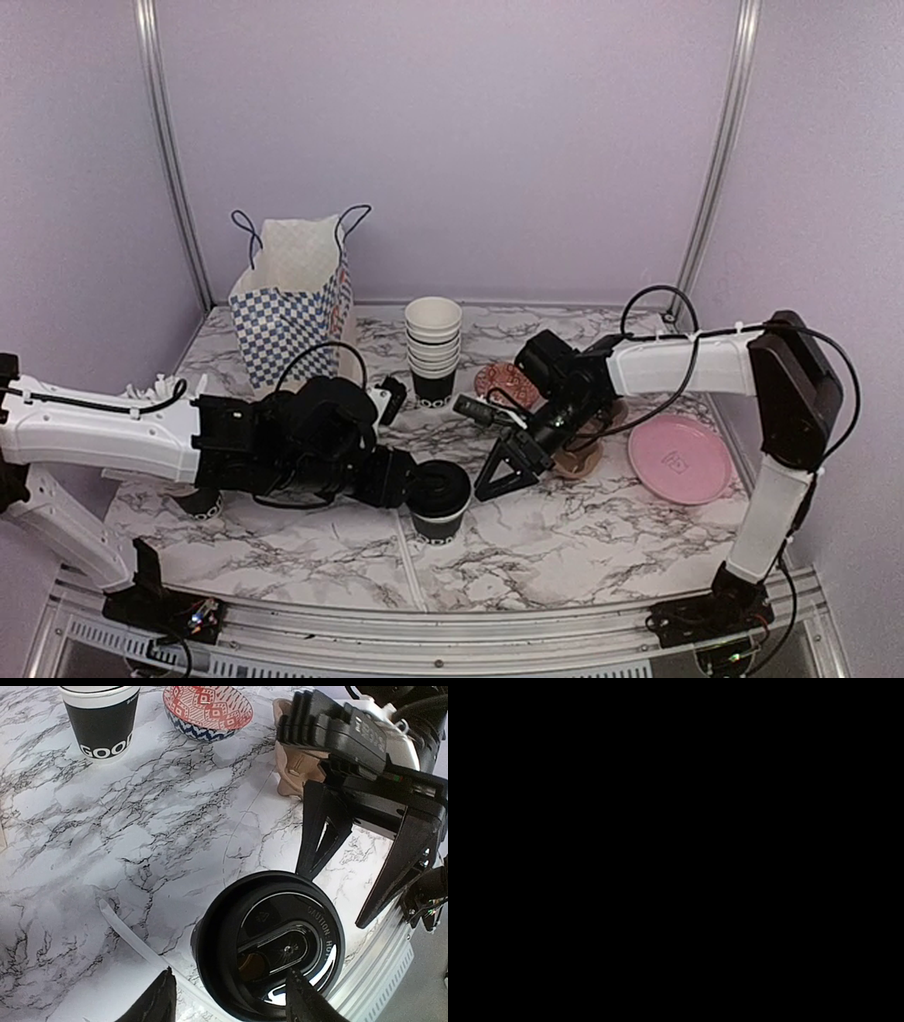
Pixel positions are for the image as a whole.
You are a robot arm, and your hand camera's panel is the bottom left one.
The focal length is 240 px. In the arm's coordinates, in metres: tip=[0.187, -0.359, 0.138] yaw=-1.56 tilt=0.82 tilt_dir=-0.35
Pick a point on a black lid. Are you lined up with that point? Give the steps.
Black lid: at (280, 947)
Where the gripper would land if lowered straight down: (228, 980)
Error right in the picture ≈ 0.029 m
Error up in the picture ≈ 0.014 m
Picture right, in the arm's axes = (cos(yaw), sin(yaw)) = (cos(-1.56), sin(-1.56)) = (0.011, -1.000)
Picture up, in the arm's axes = (-sin(yaw), cos(yaw)) = (1.000, 0.011)
Move = error right * picture right + error up * picture up = 0.029 * (0.011, -1.000) + 0.014 * (1.000, 0.011) = (0.014, -0.029) m
Target = tip + move = (0.187, -0.359) + (0.014, -0.029) = (0.201, -0.388) m
Length of the move = sqrt(0.014^2 + (-0.029)^2) = 0.032 m
Lined up (within 0.02 m)? 0.032 >= 0.02, so no
